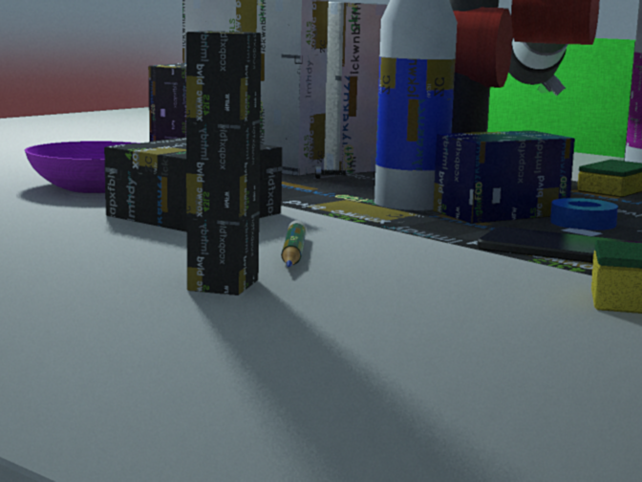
- If you stretched a string from the box at (x=502, y=174) straight to pixel (x=383, y=182), how long would it be in millimeters?
- about 128 mm
- Which is farther from the spot the photo was taken from, the phone at (x=542, y=244) or pixel (x=413, y=31)?
- pixel (x=413, y=31)
- More than 2000 mm between the camera and the box at (x=502, y=174)? Write 1 for yes and 0 for no.
- 0
- distance camera pixel (x=401, y=63)
Measure in millimeters.
- about 1013 mm
- Tell me how far into the scene pixel (x=502, y=231) sits, measured from the camera. Measure in millimeters.
- about 908 mm
- Pixel (x=306, y=171) is how far from the camera in millimeters?
- about 1241 mm
